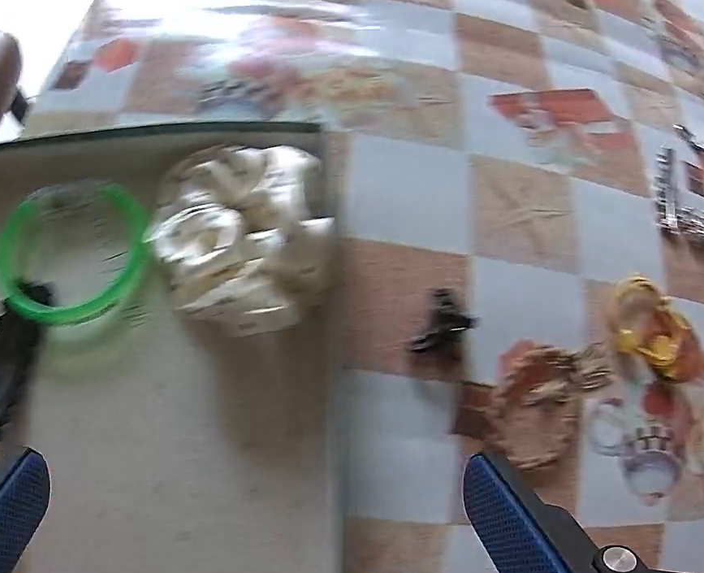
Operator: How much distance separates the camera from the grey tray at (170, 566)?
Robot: 176 mm
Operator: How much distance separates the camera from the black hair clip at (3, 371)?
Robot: 185 mm
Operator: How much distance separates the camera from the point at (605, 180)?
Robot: 281 mm
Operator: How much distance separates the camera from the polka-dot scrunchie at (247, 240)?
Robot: 192 mm
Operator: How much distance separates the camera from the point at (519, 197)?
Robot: 266 mm
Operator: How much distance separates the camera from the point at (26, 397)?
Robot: 190 mm
